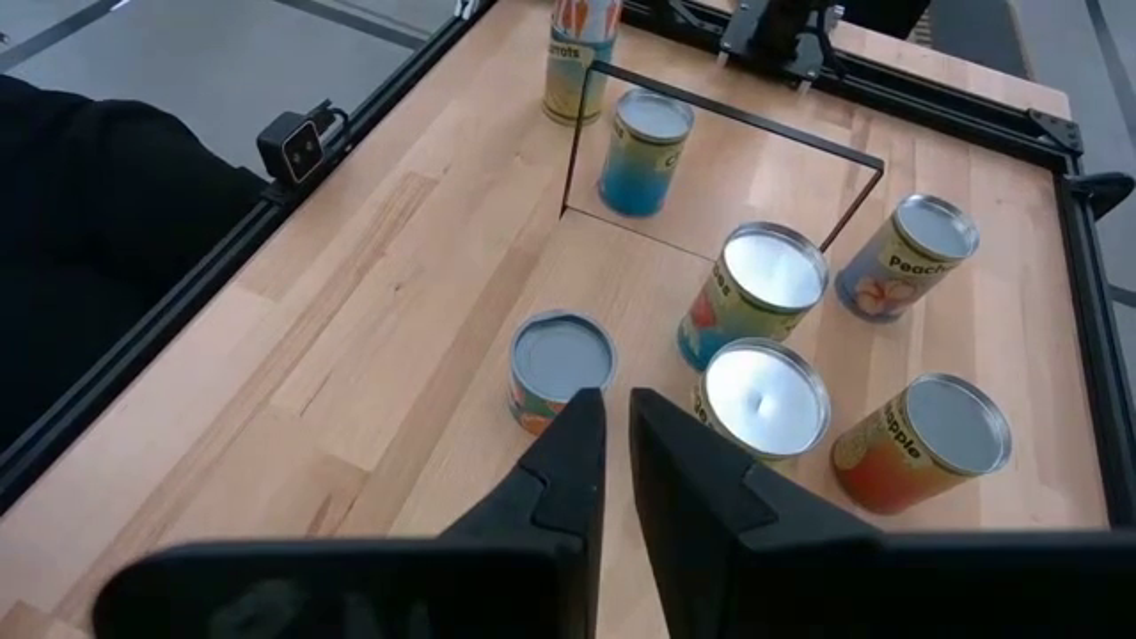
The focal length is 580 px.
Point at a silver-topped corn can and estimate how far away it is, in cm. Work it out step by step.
Position in the image: (767, 281)
Endpoints: (709, 279), (794, 327)
Size in the image = sqrt((794 - 709)**2 + (327 - 279)**2) = 98 px
Real size ~ 5.9 cm
Depth = focal length * real size / size in the image = 580 * 5.9 / 98 = 34.9 cm
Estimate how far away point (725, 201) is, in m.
0.59
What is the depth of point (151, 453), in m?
0.39
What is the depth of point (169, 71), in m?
1.77
